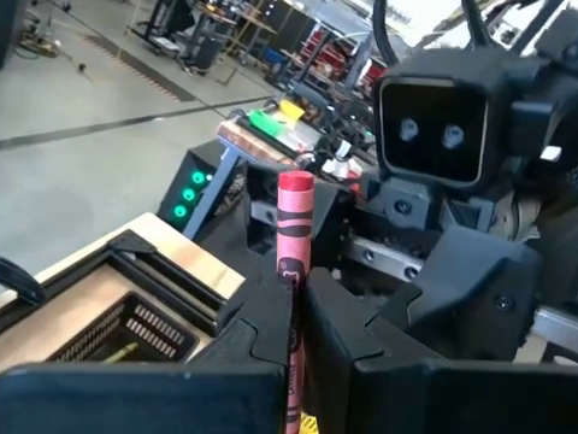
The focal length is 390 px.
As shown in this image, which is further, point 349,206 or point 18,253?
point 18,253

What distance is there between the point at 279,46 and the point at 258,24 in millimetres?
425

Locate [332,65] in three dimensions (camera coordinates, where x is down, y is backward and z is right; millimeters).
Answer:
(-1599, -4177, 458)

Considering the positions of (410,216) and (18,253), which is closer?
(410,216)

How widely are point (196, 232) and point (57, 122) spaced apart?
5.154 ft

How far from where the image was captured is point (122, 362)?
460 millimetres

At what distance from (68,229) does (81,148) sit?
0.896 metres

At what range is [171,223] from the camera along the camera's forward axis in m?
2.249

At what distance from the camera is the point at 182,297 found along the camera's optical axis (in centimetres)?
59.0

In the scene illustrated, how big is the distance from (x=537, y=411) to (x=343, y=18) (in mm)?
5205

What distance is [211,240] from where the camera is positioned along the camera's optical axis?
2274 millimetres

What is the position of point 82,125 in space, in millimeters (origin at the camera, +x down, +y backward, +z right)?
(-667, -2749, -1515)

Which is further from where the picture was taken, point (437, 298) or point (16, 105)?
point (16, 105)

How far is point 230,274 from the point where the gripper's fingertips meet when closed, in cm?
64.1

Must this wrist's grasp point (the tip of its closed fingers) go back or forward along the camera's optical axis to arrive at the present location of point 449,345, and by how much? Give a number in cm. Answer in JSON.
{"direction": "forward", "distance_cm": 2.8}

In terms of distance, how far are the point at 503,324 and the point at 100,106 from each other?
11.837 feet

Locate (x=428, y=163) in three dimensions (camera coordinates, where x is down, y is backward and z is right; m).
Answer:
(-0.023, -0.171, 0.059)

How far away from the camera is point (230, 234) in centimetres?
244.3

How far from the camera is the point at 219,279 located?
0.705m

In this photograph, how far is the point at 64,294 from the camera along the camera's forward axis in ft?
1.620

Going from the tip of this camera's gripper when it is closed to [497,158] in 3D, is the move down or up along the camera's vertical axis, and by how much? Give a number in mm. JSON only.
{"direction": "up", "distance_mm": 43}

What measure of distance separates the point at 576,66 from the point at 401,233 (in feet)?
0.338

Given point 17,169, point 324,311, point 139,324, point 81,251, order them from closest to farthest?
point 324,311 < point 139,324 < point 81,251 < point 17,169

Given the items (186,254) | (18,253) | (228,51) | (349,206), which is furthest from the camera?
(228,51)

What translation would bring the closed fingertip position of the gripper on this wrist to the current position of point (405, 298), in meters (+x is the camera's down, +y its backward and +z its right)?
(0.006, -0.016, 0.034)

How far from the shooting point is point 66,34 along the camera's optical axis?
410.0 centimetres

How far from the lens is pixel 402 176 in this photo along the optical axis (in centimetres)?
18.0
